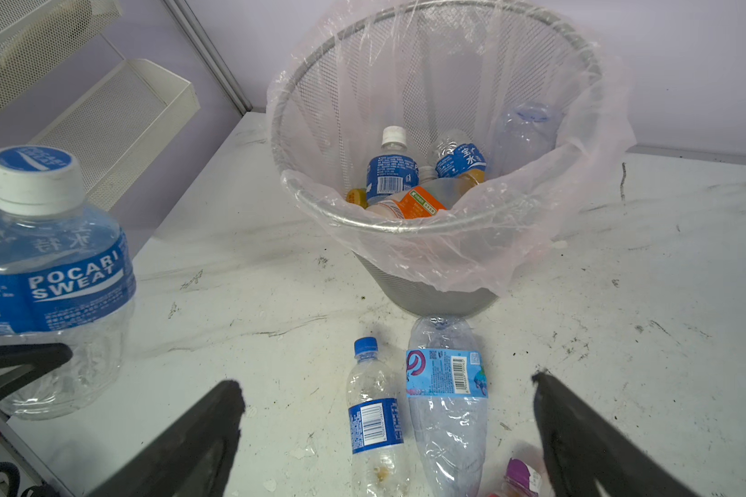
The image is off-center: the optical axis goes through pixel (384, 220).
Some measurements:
Where in 3D space is the blue Pocari Sweat label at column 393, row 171, relative to the camera? Use the camera axes x right, y down, z forward and give the answer in centimeters.
1.1, -5.1, 35.2
In the camera frame (x right, y down, z forward), what are the coordinates of the blue-labelled bottle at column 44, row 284 if the origin is placed at the point where the gripper's fingertips meet? Use centimeters.
-17.8, -1.7, 6.7
